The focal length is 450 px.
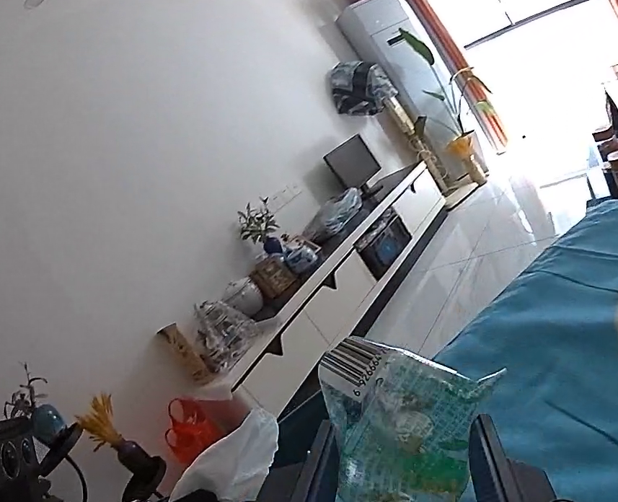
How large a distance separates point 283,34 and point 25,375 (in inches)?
100.38

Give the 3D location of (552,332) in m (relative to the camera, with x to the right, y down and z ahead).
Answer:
(0.157, 0.050, 0.252)

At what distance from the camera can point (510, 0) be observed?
10.014 ft

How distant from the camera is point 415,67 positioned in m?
3.040

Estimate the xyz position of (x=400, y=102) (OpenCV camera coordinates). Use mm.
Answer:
(623, -1110, 3095)

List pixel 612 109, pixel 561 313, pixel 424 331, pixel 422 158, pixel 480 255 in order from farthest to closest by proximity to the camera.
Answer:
pixel 422 158 > pixel 480 255 > pixel 424 331 > pixel 612 109 > pixel 561 313

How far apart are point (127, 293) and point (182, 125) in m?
0.895

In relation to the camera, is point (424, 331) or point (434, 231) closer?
point (424, 331)

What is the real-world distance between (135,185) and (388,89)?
1876 mm

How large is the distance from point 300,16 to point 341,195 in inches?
60.65

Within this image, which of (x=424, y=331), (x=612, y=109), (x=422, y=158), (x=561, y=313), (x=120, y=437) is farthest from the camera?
(x=422, y=158)

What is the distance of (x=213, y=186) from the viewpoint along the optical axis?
2.163 metres

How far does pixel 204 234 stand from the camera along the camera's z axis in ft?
6.730

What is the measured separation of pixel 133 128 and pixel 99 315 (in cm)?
88.2

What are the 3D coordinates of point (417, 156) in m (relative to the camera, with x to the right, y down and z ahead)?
(0.768, -0.708, 3.137)

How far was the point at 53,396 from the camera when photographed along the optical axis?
1.421 m

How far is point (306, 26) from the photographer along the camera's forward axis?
3021 millimetres

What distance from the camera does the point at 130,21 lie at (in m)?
2.063

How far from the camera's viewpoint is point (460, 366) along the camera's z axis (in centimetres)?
28.5

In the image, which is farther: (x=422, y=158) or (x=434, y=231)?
(x=422, y=158)

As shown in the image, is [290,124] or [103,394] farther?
[290,124]

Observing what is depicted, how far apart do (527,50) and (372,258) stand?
8.246 feet

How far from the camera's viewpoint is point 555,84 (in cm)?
317.2
